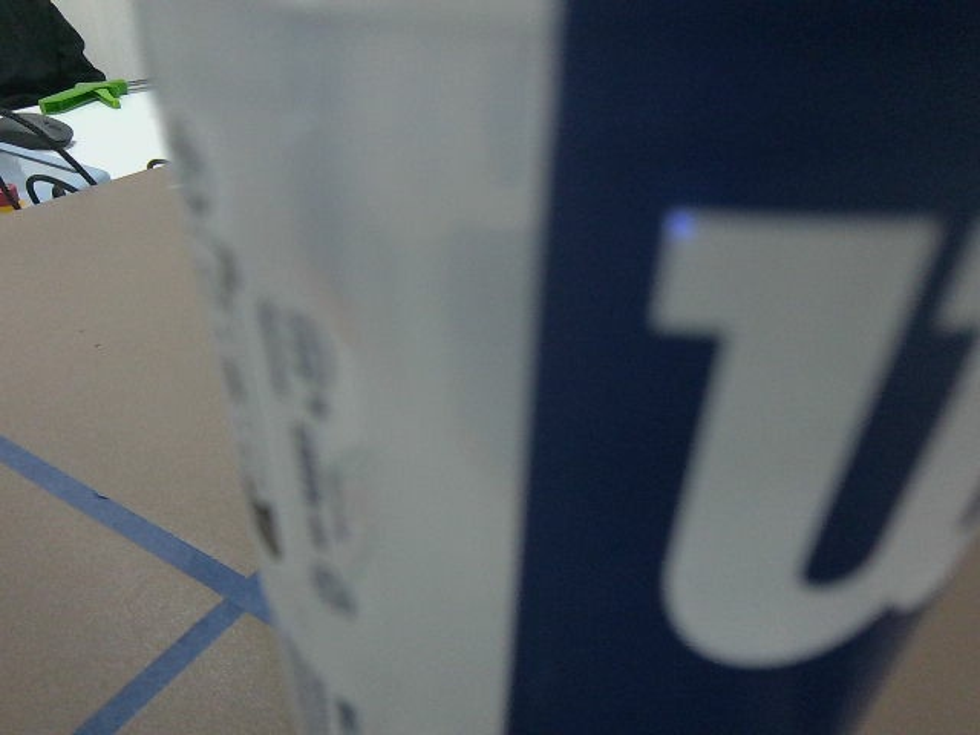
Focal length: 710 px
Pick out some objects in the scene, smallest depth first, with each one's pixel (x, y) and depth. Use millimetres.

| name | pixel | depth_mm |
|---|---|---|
| blue and white container | [601, 366] | 102 |
| black computer mouse | [13, 132] | 942 |
| green clamp | [106, 92] | 1174 |

